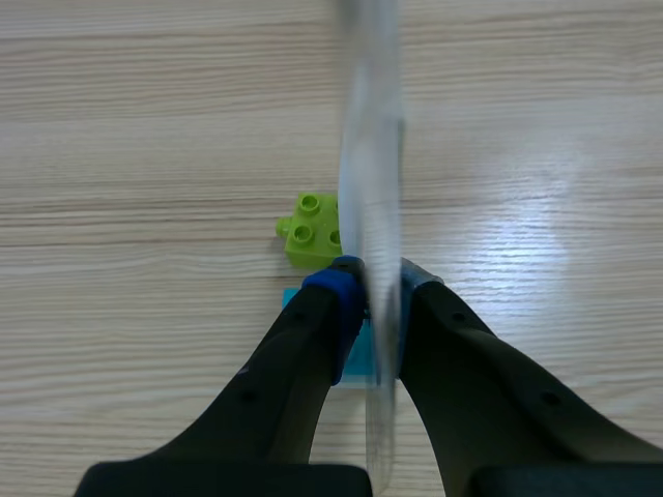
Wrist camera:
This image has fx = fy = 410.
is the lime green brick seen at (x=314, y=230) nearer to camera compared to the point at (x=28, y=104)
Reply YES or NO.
YES
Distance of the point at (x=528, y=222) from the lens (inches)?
8
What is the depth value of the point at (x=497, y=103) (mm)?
227
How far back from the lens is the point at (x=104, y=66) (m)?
0.26
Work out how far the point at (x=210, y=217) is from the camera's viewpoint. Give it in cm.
21
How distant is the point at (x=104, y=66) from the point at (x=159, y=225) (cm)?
13
